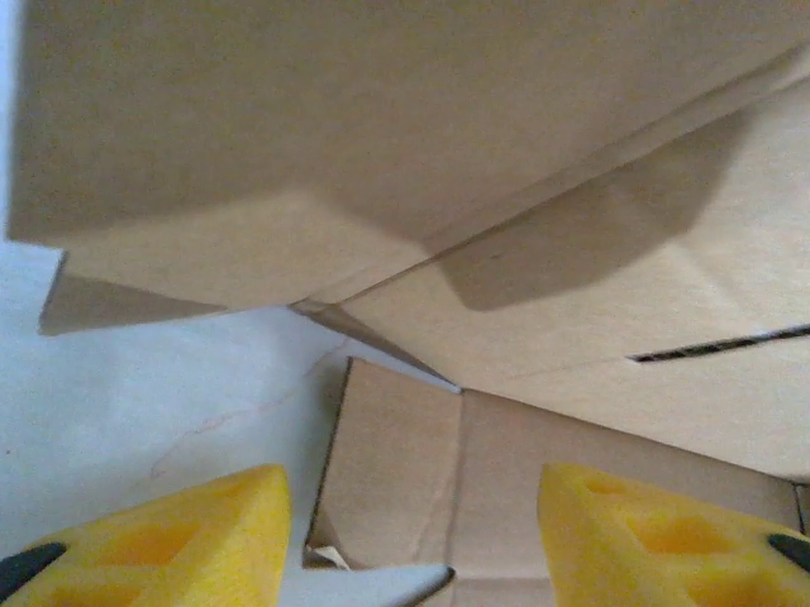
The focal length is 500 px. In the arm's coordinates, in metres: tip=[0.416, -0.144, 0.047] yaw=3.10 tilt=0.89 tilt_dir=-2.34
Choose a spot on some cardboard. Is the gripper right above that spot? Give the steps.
Cardboard: at (432, 477)
Spot straight below the gripper: (341, 471)
Error right in the image ~ 0.030 m
Error up in the image ~ -0.005 m
Image right, in the arm's axes = (cos(yaw), sin(yaw)) = (cos(3.10), sin(3.10)) = (-0.999, 0.042)
Image up, in the arm's axes = (-sin(yaw), cos(yaw)) = (-0.042, -0.999)
Move = error right * image right + error up * image up = 0.030 * (-0.999, 0.042) + (-0.005) * (-0.042, -0.999) = (-0.030, 0.006) m
New position = tip + move = (0.416, -0.144) + (-0.030, 0.006) = (0.386, -0.138) m
Distance to move = sqrt((-0.030)**2 + 0.006**2) = 0.031 m
Lined up (within 0.02 m)? 0.031 >= 0.02, so no
